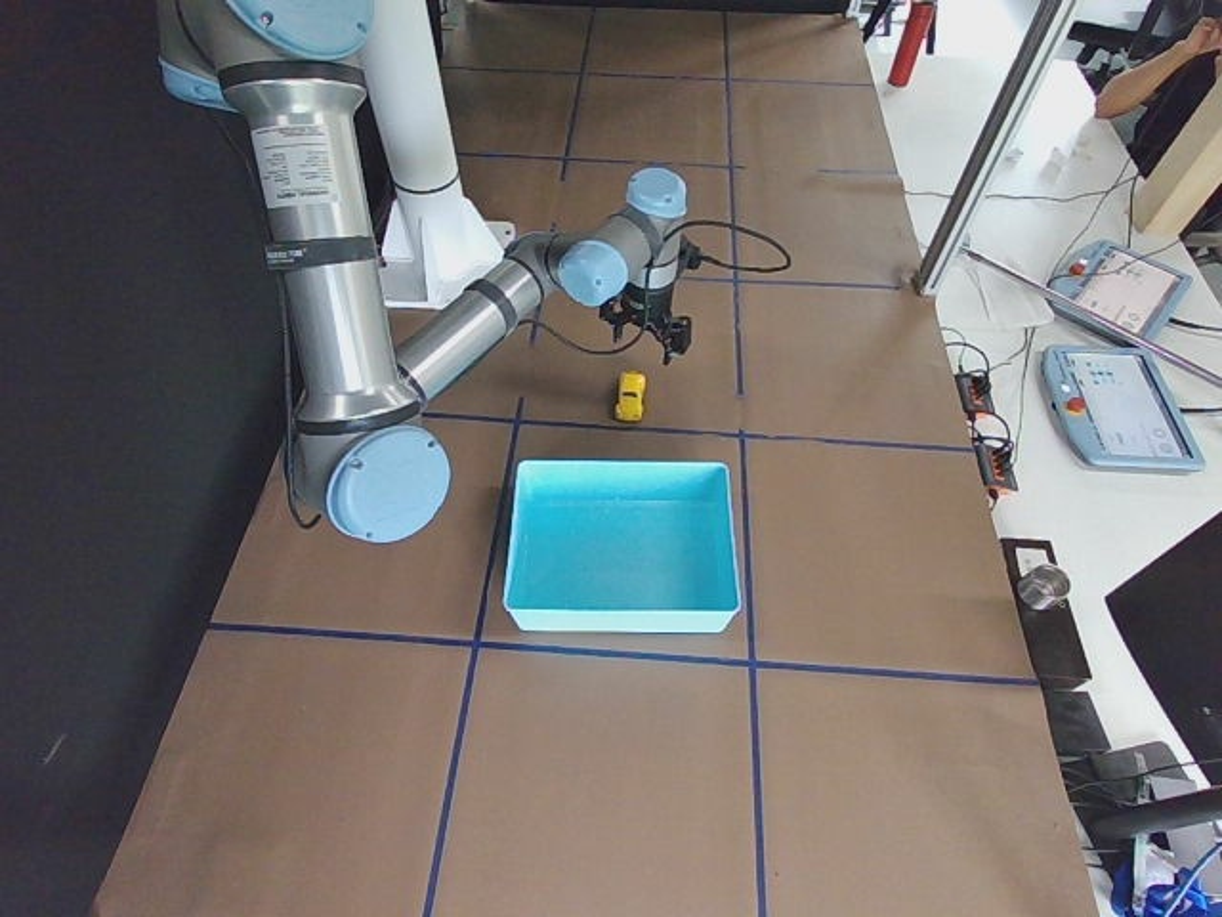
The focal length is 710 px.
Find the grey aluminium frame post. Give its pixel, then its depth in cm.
(1043, 31), 102.8 cm
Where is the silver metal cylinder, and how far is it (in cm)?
(1047, 585), 109.0 cm
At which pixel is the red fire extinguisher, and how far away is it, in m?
(917, 29), 1.956 m
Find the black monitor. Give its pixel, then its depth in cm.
(1169, 612), 90.6 cm
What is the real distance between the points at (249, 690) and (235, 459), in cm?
44.4
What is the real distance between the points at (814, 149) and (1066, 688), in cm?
130.0
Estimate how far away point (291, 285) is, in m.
0.625
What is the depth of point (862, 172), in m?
1.685
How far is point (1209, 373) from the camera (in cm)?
144.2
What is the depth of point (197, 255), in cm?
107.3
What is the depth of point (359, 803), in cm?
90.6
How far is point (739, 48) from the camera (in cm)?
204.1
